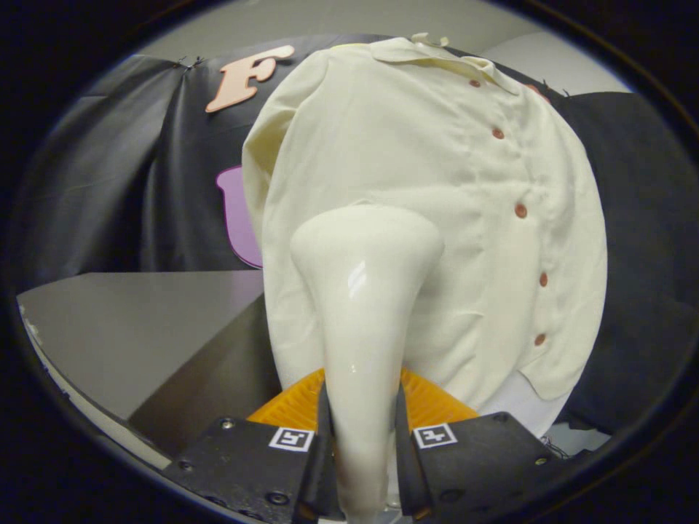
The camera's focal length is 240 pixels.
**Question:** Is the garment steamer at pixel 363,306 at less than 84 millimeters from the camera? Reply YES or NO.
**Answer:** NO

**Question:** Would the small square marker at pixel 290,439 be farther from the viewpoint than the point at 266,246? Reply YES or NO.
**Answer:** NO

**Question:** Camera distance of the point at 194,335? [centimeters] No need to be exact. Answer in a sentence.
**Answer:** In camera coordinates, the point at 194,335 has a depth of 12 centimeters.

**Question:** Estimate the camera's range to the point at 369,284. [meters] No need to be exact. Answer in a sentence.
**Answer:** The point at 369,284 appears at a camera distance of 0.12 meters.

